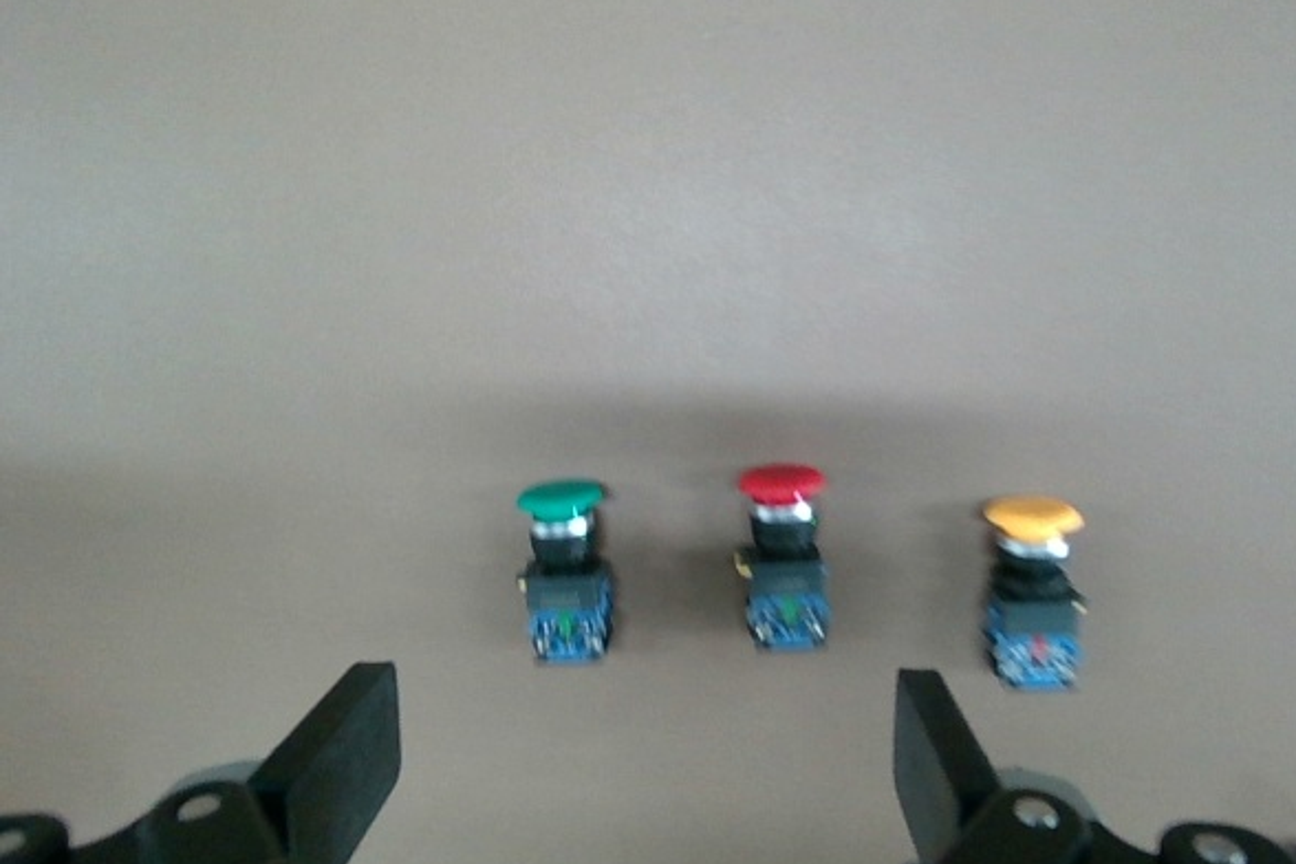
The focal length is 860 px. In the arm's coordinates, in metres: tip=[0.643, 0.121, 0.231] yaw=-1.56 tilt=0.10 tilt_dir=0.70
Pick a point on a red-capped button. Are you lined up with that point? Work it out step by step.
Red-capped button: at (772, 486)
Going straight down, the gripper lands at: (715, 487)
Offset right in the picture ≈ 0.026 m
Offset up in the picture ≈ 0.005 m
Picture right, in the arm's axes = (cos(yaw), sin(yaw)) = (cos(-1.56), sin(-1.56)) = (0.011, -1.000)
Picture up, in the arm's axes = (-sin(yaw), cos(yaw)) = (1.000, 0.011)
Move = offset right · picture right + offset up · picture up = 0.026 · (0.011, -1.000) + 0.005 · (1.000, 0.011) = (0.005, -0.026) m
Goal = tip + move = (0.643, 0.121) + (0.005, -0.026) = (0.648, 0.095) m
Distance to move = √(0.005² + (-0.026)²) = 0.026 m
Lined up (within 0.02 m)? 0.026 ≥ 0.02, so no
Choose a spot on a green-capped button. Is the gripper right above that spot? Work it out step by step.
Green-capped button: at (560, 499)
Going straight down, the gripper lands at: (715, 487)
Offset right in the picture ≈ -0.068 m
Offset up in the picture ≈ -0.001 m
Picture right, in the arm's axes = (cos(yaw), sin(yaw)) = (cos(-1.56), sin(-1.56)) = (0.011, -1.000)
Picture up, in the arm's axes = (-sin(yaw), cos(yaw)) = (1.000, 0.011)
Move = offset right · picture right + offset up · picture up = -0.068 · (0.011, -1.000) + (-0.001) · (1.000, 0.011) = (-0.002, 0.068) m
Goal = tip + move = (0.643, 0.121) + (-0.002, 0.068) = (0.641, 0.189) m
Distance to move = √((-0.002)² + 0.068²) = 0.068 m
Lined up (within 0.02 m)? 0.068 ≥ 0.02, so no
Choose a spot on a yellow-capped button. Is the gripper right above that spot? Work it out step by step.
Yellow-capped button: at (1030, 519)
Going straight down, the gripper lands at: (715, 487)
Offset right in the picture ≈ 0.138 m
Offset up in the picture ≈ -0.010 m
Picture right, in the arm's axes = (cos(yaw), sin(yaw)) = (cos(-1.56), sin(-1.56)) = (0.011, -1.000)
Picture up, in the arm's axes = (-sin(yaw), cos(yaw)) = (1.000, 0.011)
Move = offset right · picture right + offset up · picture up = 0.138 · (0.011, -1.000) + (-0.010) · (1.000, 0.011) = (-0.008, -0.138) m
Goal = tip + move = (0.643, 0.121) + (-0.008, -0.138) = (0.635, -0.017) m
Distance to move = √((-0.008)² + (-0.138)²) = 0.138 m
Lined up (within 0.02 m)? 0.138 ≥ 0.02, so no
